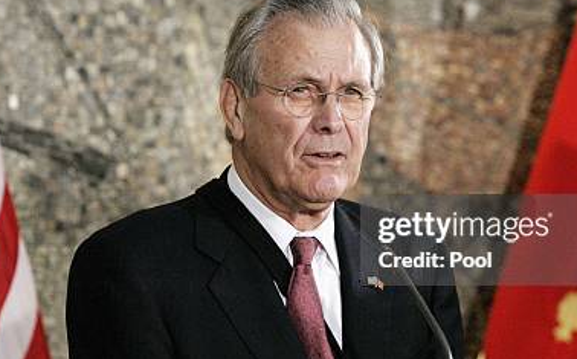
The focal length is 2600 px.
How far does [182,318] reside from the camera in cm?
430

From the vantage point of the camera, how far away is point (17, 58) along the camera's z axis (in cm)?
738

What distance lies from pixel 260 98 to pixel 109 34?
3.00 meters

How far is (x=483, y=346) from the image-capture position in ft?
25.0

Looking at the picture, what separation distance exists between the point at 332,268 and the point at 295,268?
0.13m

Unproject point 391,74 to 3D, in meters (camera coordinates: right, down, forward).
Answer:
(0.31, -0.31, 7.72)

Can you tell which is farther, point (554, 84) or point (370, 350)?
point (554, 84)

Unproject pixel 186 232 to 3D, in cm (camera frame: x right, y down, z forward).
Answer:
(-18, 9, 455)

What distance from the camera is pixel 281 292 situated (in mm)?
4448

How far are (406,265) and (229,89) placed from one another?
0.51m

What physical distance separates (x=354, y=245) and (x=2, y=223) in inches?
89.3

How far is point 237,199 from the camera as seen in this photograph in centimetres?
466

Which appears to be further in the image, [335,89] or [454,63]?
[454,63]

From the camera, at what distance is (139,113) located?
7551 mm

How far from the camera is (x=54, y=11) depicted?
7.41 m

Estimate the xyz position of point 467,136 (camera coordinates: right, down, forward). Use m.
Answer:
(0.54, -0.13, 7.79)

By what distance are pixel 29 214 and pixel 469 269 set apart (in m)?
1.37

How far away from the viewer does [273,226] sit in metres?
4.60

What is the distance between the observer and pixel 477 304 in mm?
7852

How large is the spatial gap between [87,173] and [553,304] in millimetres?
1389

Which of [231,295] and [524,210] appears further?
[524,210]
